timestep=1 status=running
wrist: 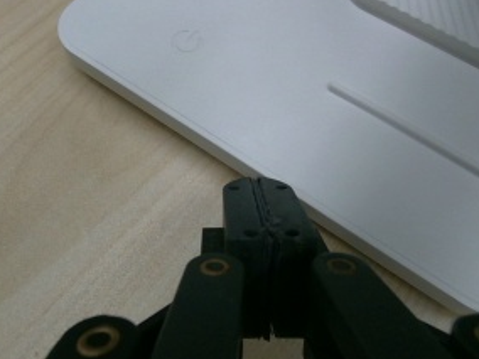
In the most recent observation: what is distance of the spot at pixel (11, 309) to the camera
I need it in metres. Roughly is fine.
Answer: Around 0.10 metres.
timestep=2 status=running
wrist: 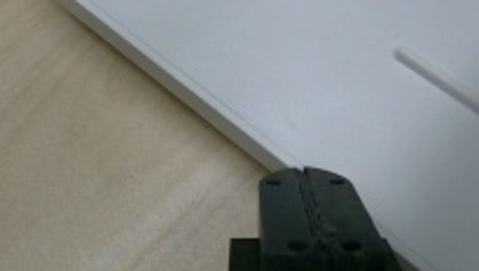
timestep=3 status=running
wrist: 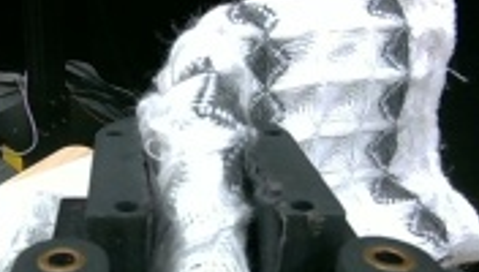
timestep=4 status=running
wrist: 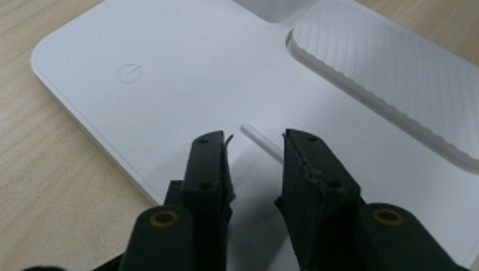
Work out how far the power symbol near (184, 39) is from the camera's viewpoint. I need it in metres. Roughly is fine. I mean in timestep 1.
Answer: That's 0.12 metres.
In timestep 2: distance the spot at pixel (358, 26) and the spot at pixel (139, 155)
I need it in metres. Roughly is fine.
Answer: It comes to 0.06 metres.
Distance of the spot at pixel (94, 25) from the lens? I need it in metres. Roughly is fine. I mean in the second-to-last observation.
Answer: 1.42 metres.
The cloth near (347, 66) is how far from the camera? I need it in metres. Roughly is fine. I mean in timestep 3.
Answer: Roughly 0.12 metres.
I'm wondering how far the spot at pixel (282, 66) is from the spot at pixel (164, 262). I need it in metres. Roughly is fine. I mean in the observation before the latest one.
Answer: About 0.05 metres, straight-line.
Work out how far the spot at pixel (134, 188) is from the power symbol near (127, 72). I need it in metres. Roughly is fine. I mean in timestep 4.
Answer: About 0.05 metres.
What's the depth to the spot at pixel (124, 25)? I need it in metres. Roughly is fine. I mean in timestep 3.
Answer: Its depth is about 1.37 metres.
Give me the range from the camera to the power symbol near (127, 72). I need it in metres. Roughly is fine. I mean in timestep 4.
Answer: Maybe 0.14 metres.
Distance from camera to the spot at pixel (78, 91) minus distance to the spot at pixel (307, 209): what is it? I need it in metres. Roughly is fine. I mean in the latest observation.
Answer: 0.05 metres farther.
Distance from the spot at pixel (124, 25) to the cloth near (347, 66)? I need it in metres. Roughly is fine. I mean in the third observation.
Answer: About 1.30 metres, straight-line.
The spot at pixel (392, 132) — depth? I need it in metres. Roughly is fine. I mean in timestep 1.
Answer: It's roughly 0.12 metres from the lens.
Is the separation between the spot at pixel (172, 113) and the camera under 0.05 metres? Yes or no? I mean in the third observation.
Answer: no
